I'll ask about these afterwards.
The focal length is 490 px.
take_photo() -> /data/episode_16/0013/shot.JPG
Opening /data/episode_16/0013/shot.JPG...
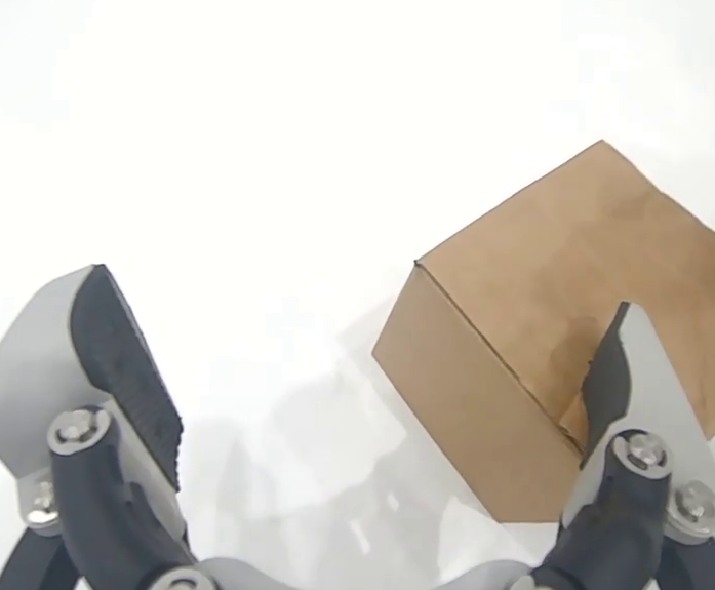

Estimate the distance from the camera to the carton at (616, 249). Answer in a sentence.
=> Seen from the camera, the carton at (616, 249) lies at a depth of 13.3 centimetres.
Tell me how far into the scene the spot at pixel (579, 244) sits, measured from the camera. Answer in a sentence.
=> From the viewpoint of this photo, the spot at pixel (579, 244) is 13.3 centimetres away.
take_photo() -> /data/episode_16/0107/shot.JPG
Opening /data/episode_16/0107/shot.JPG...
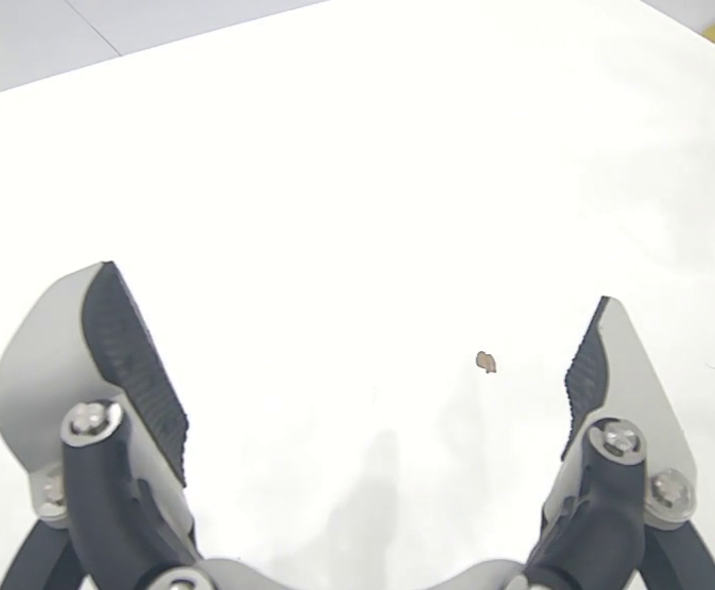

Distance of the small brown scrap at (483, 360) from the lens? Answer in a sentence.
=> The small brown scrap at (483, 360) sits 27.4 centimetres from the camera.
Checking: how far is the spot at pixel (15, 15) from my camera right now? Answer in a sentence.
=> The camera's distance to the spot at pixel (15, 15) comes out to 136.5 centimetres.
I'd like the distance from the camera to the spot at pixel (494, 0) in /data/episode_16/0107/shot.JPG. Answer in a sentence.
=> The spot at pixel (494, 0) in /data/episode_16/0107/shot.JPG lies at roughly 52.4 centimetres from the camera.
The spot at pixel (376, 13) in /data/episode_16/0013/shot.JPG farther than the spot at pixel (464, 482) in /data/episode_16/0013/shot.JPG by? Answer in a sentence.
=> From the camera, the spot at pixel (376, 13) in /data/episode_16/0013/shot.JPG is more distant than the spot at pixel (464, 482) in /data/episode_16/0013/shot.JPG by 10.0 centimetres.
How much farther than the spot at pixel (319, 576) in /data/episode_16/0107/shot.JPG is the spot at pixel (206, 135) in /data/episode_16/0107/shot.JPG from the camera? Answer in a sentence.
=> The depth of the spot at pixel (206, 135) in /data/episode_16/0107/shot.JPG minus the depth of the spot at pixel (319, 576) in /data/episode_16/0107/shot.JPG comes out to 13.0 centimetres.
